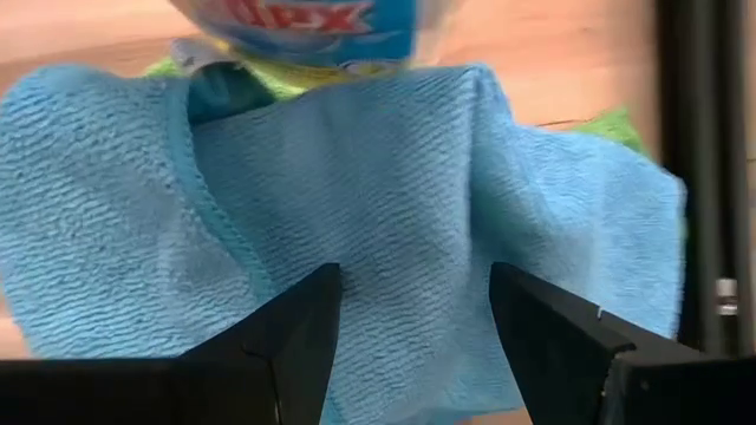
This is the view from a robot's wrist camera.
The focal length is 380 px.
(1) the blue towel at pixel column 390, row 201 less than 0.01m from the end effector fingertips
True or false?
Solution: false
